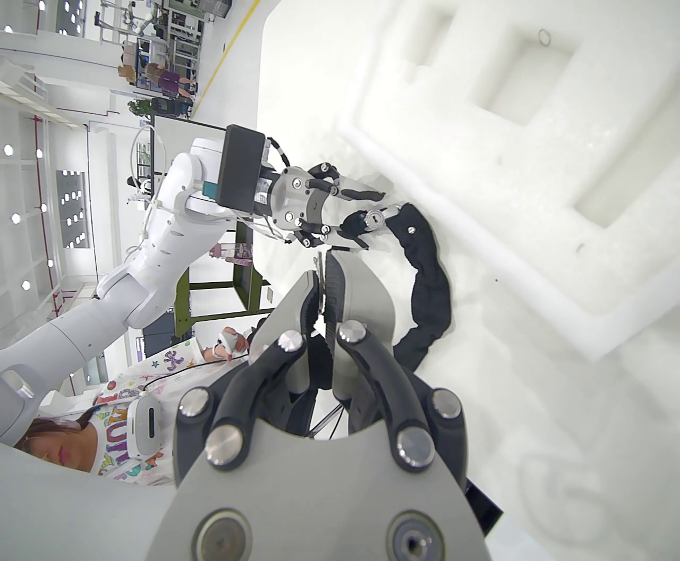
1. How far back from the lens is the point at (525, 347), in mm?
184mm
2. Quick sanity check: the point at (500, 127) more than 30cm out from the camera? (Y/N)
N
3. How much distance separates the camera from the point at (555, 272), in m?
0.136m
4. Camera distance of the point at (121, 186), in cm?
535.1cm
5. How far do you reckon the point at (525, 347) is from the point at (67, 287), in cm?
797.7cm
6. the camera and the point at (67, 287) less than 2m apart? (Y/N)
N
